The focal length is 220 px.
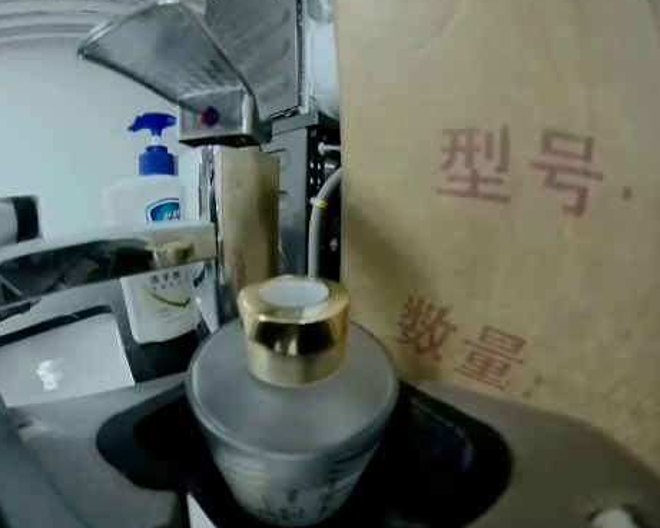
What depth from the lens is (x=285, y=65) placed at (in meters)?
0.377

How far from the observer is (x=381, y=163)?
3.53 inches

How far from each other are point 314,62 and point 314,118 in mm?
154

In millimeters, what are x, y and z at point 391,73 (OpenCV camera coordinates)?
(28, -77, 72)

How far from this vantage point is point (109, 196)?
0.353ft

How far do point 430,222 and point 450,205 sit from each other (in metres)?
0.010

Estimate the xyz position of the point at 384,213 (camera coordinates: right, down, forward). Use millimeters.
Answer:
(25, -22, 96)

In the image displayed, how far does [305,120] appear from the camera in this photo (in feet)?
1.292

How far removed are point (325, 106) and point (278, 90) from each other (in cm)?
11.5

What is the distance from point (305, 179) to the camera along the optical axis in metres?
0.433

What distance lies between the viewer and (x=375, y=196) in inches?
3.79

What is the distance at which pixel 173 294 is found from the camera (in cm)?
15.4

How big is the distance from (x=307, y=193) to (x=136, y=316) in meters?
0.380

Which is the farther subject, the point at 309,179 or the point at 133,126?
the point at 309,179

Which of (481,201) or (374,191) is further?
(374,191)

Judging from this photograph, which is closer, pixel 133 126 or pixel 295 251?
pixel 133 126

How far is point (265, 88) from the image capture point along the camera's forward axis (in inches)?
16.52

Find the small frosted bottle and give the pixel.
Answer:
(291, 422)

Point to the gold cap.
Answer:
[294,331]
